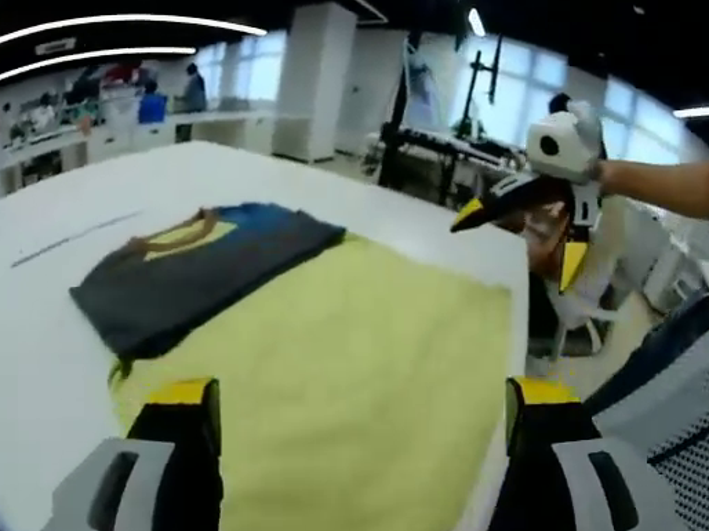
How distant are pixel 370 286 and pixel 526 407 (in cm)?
24.0

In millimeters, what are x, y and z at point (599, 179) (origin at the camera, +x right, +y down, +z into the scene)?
(265, -91, 224)

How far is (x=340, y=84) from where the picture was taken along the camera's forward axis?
3.956m

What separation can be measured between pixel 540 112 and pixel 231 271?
4.619 m

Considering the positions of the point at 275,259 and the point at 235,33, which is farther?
the point at 235,33

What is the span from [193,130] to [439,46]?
12.581 feet

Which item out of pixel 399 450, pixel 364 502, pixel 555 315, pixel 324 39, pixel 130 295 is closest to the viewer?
pixel 364 502

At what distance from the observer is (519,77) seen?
10.272ft

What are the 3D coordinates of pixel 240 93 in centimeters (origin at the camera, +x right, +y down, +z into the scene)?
(-210.3, -312.9, 438.8)

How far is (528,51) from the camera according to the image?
2862 millimetres

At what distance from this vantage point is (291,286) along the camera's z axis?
29.2 centimetres

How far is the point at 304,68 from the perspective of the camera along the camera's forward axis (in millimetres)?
3627

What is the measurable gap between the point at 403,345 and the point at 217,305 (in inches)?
6.63

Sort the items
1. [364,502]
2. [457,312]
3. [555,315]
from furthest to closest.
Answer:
1. [555,315]
2. [457,312]
3. [364,502]

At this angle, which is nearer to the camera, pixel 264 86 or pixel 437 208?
pixel 437 208

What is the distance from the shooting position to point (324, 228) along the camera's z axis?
393 millimetres

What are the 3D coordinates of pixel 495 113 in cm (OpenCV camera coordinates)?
(207.8, -223.2, 353.5)

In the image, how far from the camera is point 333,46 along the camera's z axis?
11.406 feet

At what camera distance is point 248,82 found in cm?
425.4

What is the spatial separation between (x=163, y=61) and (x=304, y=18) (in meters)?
3.039

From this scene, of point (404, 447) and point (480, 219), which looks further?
point (480, 219)

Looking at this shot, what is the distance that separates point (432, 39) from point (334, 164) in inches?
105.20

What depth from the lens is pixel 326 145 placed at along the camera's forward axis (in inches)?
169.16
